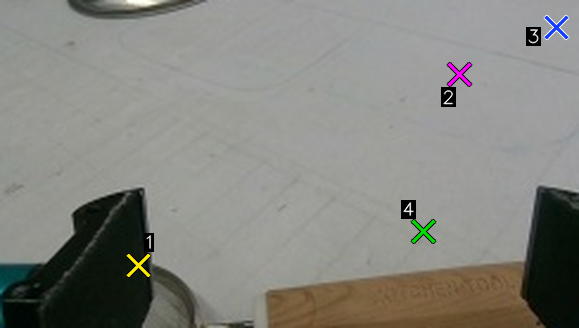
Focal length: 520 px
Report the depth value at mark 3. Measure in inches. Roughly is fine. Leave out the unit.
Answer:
11
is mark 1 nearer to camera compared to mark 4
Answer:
yes
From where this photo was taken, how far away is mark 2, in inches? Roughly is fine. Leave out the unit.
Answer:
10
